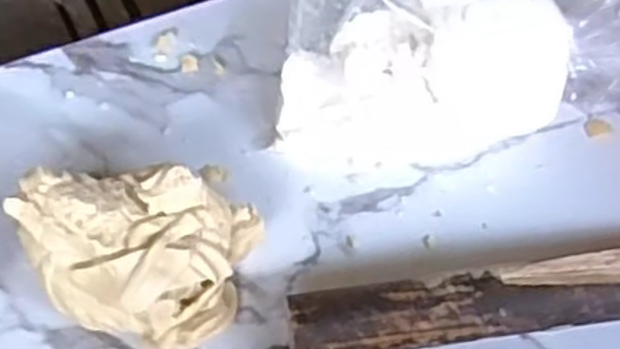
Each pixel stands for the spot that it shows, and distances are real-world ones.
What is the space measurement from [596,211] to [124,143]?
275mm

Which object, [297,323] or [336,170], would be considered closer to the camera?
[297,323]

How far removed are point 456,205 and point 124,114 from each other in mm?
205

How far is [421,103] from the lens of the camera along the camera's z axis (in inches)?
18.82

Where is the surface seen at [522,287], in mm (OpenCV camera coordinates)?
(105, 56, 431)

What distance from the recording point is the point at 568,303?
0.430 metres

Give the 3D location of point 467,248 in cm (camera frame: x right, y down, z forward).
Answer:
(8.7, 4.1, 48.3)

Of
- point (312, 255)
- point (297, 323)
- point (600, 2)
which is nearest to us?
point (297, 323)

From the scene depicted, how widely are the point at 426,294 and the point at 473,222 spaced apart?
77mm

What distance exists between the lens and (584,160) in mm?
510

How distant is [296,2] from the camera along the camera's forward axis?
1.510 ft

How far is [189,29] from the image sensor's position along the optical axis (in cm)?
57.4

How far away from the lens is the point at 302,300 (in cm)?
43.2

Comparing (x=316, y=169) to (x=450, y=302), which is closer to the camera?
(x=450, y=302)

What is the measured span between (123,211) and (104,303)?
0.045 metres

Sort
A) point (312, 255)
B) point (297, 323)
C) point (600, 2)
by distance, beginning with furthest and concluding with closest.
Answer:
point (600, 2) > point (312, 255) > point (297, 323)

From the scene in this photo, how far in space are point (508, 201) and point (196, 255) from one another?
0.589 feet

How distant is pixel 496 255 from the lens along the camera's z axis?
0.478m

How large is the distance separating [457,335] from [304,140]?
15.0cm

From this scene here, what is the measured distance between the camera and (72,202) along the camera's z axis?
0.428 meters

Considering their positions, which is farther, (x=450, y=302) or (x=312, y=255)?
(x=312, y=255)

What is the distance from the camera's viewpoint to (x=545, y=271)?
1.439 ft

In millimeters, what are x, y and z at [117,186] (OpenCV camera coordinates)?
(-94, 6, 448)
